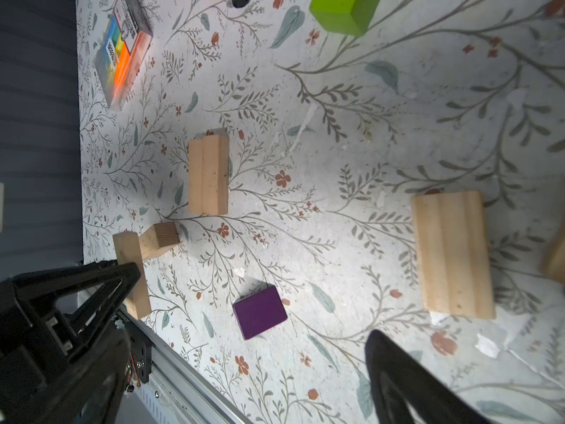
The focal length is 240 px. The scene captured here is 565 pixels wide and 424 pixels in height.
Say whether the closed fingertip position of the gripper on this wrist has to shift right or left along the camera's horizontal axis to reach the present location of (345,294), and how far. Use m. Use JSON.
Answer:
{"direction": "right", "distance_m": 0.060}

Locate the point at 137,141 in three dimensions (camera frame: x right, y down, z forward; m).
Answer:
(-0.225, -0.103, 0.338)

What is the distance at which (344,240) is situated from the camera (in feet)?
0.597

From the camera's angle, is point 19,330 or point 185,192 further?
point 185,192

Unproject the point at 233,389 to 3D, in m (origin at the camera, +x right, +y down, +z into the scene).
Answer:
(-0.055, 0.182, 0.258)

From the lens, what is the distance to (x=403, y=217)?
162 millimetres

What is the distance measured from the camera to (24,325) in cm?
12.6

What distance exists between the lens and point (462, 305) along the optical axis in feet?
0.452

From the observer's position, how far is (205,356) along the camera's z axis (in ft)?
0.922

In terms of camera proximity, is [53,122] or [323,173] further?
[53,122]

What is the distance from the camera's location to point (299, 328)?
0.683 feet

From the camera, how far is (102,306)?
17.8 centimetres

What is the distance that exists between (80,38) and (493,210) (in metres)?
0.710

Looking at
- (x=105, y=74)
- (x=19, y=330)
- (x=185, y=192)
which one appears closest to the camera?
(x=19, y=330)

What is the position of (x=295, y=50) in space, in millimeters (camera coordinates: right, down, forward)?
(9, -121, 191)

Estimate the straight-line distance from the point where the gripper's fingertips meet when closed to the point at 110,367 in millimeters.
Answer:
47

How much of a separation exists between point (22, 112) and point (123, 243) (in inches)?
21.97

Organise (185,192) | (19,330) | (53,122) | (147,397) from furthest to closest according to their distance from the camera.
(53,122)
(147,397)
(185,192)
(19,330)

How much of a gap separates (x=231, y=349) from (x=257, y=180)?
17.4cm

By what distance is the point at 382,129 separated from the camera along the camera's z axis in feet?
0.537

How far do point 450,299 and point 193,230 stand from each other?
0.787ft

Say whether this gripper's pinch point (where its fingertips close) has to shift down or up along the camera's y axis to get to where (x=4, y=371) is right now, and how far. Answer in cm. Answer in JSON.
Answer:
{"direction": "down", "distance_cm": 3.5}

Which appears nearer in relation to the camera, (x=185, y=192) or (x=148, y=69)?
(x=185, y=192)

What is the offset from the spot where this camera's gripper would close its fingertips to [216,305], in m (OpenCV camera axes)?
(-0.060, 0.050, 0.169)

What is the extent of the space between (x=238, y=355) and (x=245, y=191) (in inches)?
6.44

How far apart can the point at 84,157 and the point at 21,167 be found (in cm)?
14.8

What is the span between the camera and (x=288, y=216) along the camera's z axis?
0.205m
